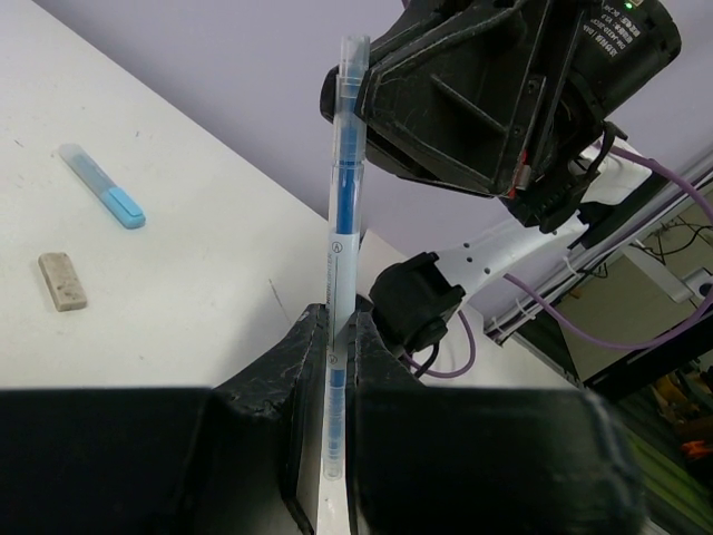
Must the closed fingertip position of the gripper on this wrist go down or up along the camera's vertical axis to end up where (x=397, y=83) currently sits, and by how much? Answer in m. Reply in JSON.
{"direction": "up", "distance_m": 0.069}

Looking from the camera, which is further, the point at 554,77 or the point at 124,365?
the point at 124,365

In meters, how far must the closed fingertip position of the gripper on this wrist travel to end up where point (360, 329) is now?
0.028

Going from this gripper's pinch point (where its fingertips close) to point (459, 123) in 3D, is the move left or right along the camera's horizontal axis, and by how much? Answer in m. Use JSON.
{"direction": "right", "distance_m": 0.043}

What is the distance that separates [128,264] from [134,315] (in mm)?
60

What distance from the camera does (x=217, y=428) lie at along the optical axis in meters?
0.038

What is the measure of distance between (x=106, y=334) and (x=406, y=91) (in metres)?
0.337

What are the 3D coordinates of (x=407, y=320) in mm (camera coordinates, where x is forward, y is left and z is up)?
(437, -50, -49)

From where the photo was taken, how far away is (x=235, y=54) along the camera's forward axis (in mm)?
650

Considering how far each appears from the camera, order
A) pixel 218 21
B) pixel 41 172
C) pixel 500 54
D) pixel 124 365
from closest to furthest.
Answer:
pixel 500 54, pixel 124 365, pixel 41 172, pixel 218 21

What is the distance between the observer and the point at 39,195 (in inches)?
16.09

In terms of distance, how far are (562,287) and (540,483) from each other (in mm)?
761

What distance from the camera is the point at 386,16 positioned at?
1.947ft

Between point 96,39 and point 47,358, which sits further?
point 96,39

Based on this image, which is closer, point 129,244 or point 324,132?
point 129,244

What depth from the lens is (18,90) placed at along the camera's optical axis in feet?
1.595

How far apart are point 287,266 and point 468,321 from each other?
1.177ft

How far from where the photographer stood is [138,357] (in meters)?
0.362

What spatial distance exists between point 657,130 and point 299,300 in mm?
536

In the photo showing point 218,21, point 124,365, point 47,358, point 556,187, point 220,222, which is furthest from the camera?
point 218,21

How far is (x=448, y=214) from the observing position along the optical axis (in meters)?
0.729

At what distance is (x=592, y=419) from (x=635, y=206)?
532mm

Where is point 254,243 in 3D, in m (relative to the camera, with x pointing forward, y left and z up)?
(0.560, 0.130, 0.036)

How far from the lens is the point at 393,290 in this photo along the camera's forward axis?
44.9 centimetres

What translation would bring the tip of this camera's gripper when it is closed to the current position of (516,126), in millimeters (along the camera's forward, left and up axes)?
(20, -68, 73)

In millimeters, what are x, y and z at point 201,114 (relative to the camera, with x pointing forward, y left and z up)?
(704, 252, 254)

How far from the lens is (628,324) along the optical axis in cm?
305.9
